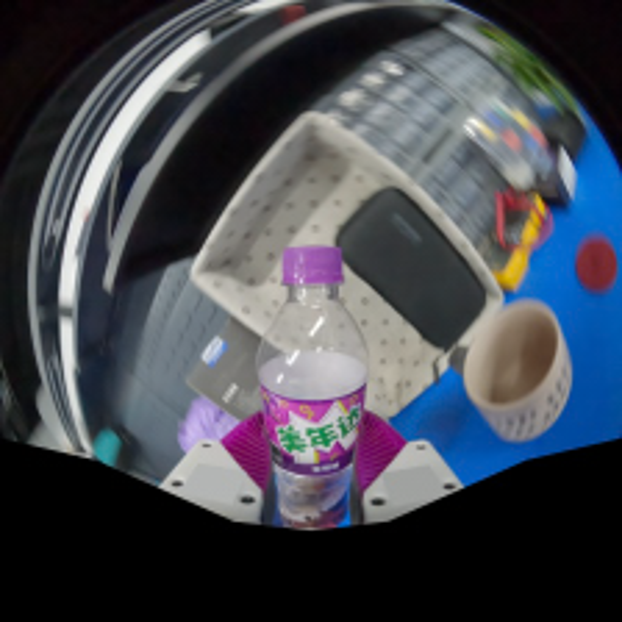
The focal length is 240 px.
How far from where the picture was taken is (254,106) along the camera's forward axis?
0.26 metres

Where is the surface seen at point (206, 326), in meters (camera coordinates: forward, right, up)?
(0.582, -0.268, -0.042)

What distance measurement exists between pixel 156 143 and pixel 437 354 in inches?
25.74

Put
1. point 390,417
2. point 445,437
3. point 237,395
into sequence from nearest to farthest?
1. point 445,437
2. point 390,417
3. point 237,395

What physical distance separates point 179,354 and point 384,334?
0.57 metres

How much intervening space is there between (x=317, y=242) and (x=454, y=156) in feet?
0.90

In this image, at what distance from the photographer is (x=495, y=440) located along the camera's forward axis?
0.16 m

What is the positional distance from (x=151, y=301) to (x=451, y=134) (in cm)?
79.1

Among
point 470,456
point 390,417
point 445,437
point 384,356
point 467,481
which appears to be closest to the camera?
point 467,481

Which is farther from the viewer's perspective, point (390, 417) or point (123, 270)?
point (390, 417)

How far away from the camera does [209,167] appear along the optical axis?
30.5 centimetres

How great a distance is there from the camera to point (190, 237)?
0.44m

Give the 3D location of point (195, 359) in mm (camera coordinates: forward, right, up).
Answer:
(620, -326, -139)

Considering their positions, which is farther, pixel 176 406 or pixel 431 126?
pixel 176 406

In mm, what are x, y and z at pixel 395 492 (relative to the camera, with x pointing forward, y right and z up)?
(62, 29, -64)

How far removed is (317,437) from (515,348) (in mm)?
203

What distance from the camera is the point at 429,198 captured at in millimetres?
222

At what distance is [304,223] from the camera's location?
1.038 ft

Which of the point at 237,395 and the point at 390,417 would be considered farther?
the point at 237,395

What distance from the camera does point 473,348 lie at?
17.4cm

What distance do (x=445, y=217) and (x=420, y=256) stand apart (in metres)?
0.06

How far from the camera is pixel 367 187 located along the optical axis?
0.962 feet

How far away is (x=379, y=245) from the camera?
24.6 cm
